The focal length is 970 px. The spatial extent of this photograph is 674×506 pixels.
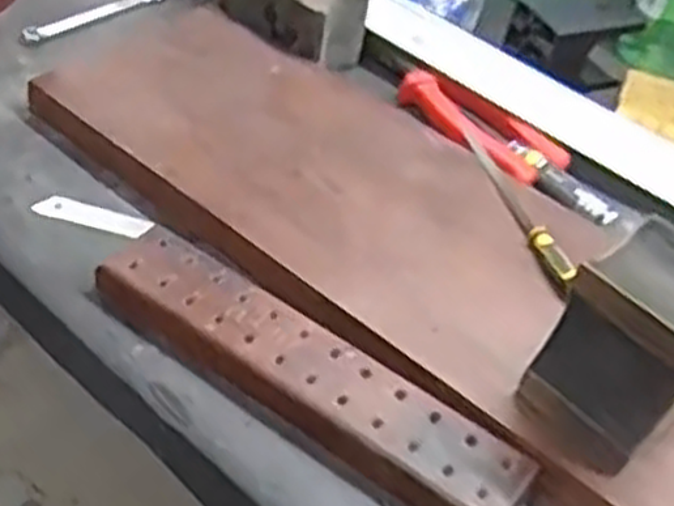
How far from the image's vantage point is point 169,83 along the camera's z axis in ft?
2.181

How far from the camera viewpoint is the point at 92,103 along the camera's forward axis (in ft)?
2.088

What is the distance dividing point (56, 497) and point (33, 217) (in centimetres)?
78.9

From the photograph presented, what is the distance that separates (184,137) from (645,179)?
31.7cm

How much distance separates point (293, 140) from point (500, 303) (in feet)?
0.584

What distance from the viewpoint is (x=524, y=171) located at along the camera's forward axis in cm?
66.2

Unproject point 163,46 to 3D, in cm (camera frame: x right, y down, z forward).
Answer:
(-12.9, -15.4, 71.4)

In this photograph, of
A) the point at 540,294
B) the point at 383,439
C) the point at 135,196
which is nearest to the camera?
the point at 383,439

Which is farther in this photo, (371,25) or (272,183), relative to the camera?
(371,25)

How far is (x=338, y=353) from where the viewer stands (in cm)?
50.9

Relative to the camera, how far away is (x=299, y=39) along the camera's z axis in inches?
27.60

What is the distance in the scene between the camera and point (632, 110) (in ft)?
2.468

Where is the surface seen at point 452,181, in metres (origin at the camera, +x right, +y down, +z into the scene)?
(0.071, -0.045, 0.620)

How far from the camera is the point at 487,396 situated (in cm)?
50.5

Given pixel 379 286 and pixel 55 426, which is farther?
pixel 55 426

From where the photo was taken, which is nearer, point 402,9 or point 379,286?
point 379,286

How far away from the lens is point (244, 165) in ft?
1.976

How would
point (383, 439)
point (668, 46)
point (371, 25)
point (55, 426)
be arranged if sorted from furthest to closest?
point (55, 426) > point (668, 46) > point (371, 25) > point (383, 439)

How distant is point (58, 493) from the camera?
50.08 inches

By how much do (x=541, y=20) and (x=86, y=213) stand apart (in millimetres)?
368

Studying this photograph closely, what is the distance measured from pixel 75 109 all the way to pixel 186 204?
0.116 m

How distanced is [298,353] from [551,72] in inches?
13.94

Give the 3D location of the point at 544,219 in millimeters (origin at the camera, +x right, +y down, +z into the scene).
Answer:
(124, -20, 607)
